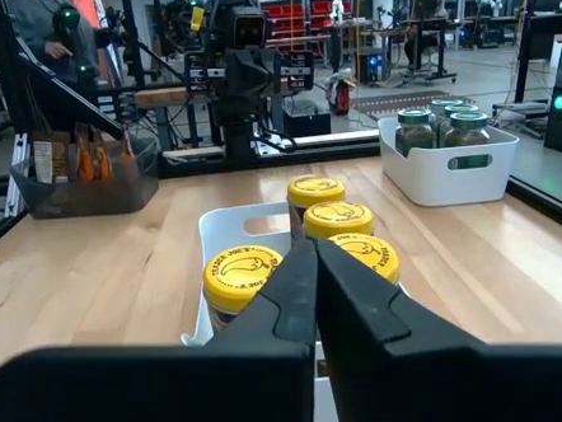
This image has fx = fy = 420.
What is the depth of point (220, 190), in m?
0.681
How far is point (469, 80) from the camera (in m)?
5.172
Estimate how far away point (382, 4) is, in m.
4.790
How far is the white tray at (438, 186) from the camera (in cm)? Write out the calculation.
True span: about 17.9 cm
Edge pixels: (383, 159), (510, 171)
Span in the image = sqrt((510 - 383)^2 + (171 - 159)^2) = 128 px
Depth = focal length * true span / span in the image = 420 * 17.9 / 128 = 58.7 cm
